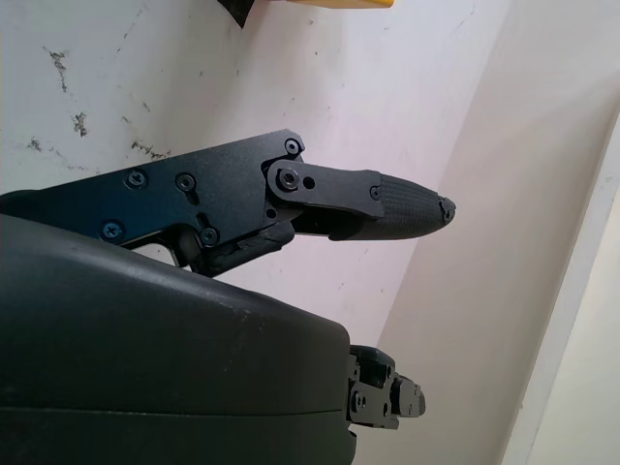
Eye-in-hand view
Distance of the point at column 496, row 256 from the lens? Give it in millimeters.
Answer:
I'd say 605 mm.
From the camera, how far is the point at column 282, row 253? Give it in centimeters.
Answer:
35.4 cm.
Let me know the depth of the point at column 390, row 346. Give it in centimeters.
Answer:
I'd estimate 61.6 cm.
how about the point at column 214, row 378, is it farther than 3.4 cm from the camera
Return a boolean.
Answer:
true
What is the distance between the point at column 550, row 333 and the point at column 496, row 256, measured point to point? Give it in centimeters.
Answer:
15.0 cm or so.
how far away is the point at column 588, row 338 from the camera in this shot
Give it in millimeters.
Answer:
That's 539 mm.
